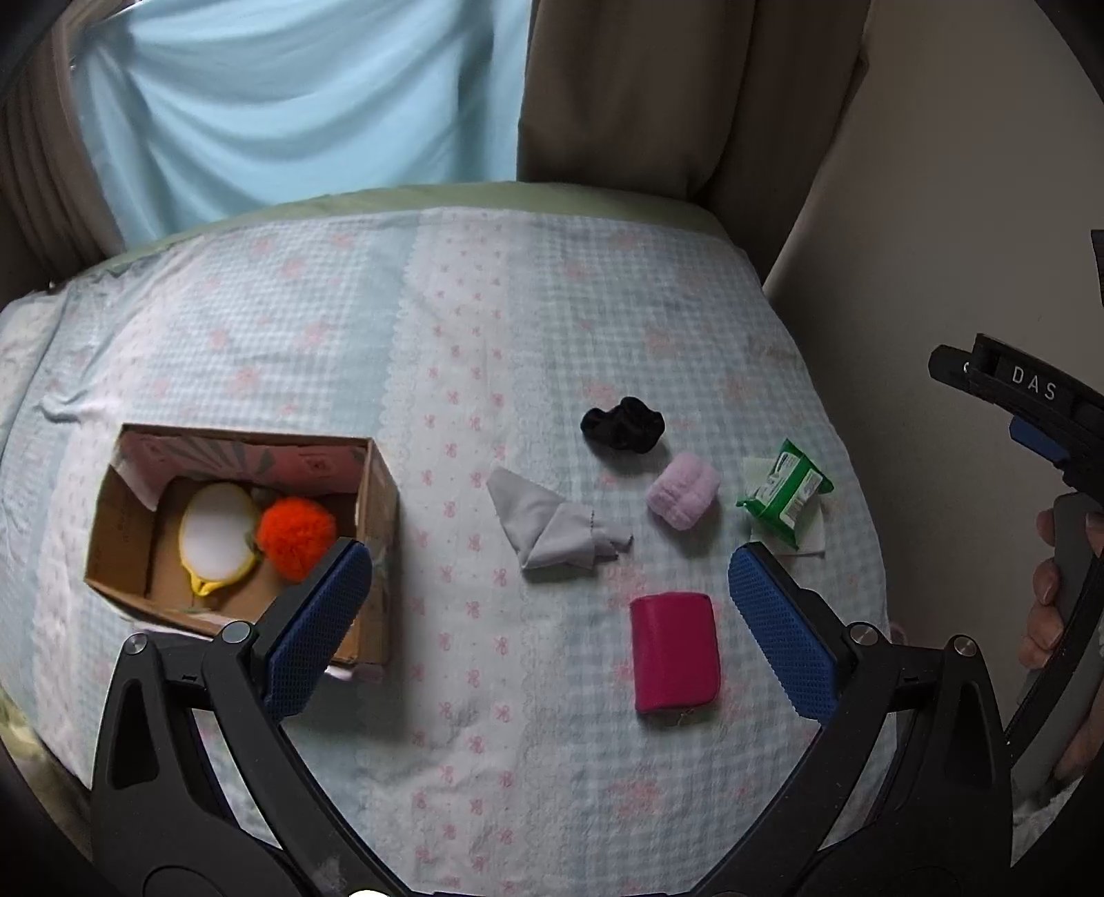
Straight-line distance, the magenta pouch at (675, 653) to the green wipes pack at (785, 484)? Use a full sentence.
The direct distance between the magenta pouch at (675, 653) and the green wipes pack at (785, 484) works out to 19.3 cm.
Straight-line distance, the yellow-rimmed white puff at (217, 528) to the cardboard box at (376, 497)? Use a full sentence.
The direct distance between the yellow-rimmed white puff at (217, 528) and the cardboard box at (376, 497) works out to 20.3 cm.
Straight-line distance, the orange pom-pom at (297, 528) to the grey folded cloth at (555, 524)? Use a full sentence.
The direct distance between the orange pom-pom at (297, 528) and the grey folded cloth at (555, 524) works out to 22.4 cm.
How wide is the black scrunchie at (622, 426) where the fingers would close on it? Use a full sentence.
A gripper closing on the black scrunchie at (622, 426) needs an opening of about 5.4 cm.
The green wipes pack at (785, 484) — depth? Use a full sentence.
From where the picture was taken, the green wipes pack at (785, 484) is about 36.5 cm away.
